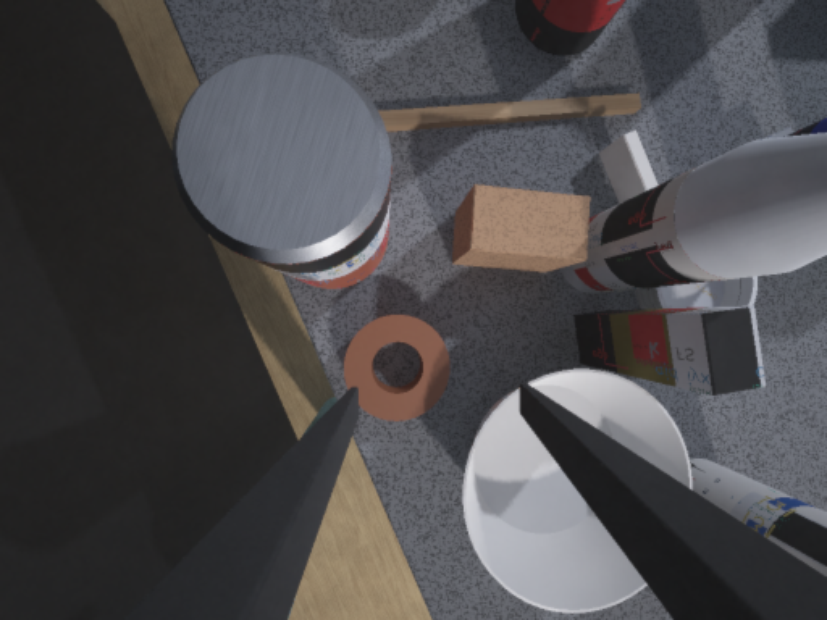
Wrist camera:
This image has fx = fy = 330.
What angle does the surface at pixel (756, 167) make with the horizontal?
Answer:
67 deg.
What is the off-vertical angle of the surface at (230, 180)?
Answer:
90 deg.
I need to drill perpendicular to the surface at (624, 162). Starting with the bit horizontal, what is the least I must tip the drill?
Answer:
1 deg.
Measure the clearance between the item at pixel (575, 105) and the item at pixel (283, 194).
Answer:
0.03 m.
